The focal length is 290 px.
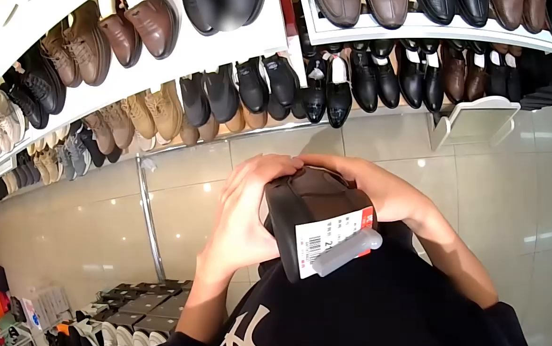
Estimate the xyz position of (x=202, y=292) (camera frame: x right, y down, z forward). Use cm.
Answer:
(-9.1, 14.5, 32.6)

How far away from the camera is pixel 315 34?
0.595 m

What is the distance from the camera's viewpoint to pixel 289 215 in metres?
0.214

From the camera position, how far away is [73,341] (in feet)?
3.387

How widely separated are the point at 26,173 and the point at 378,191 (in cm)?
231.3

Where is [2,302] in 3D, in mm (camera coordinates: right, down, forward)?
(-4148, 1716, 2531)

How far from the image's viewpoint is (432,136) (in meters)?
1.341

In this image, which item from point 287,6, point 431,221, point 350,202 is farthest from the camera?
point 287,6

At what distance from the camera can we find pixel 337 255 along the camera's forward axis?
0.699 feet

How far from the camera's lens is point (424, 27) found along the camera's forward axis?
552 mm

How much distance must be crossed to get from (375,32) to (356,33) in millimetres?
45

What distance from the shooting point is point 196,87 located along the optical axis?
99.3 cm

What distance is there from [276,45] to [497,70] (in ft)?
3.294

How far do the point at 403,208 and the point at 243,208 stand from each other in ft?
0.572

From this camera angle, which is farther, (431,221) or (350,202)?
(431,221)

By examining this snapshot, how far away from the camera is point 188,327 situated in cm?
34.0

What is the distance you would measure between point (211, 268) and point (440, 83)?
1.127 m

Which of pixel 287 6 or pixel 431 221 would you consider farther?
pixel 287 6

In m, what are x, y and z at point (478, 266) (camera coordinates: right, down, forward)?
(0.276, 0.112, 0.304)

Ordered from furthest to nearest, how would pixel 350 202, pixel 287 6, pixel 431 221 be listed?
pixel 287 6
pixel 431 221
pixel 350 202

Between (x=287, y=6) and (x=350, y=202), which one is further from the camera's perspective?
(x=287, y=6)

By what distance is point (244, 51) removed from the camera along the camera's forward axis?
3.132 ft

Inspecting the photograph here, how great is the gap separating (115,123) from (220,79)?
1.648 ft
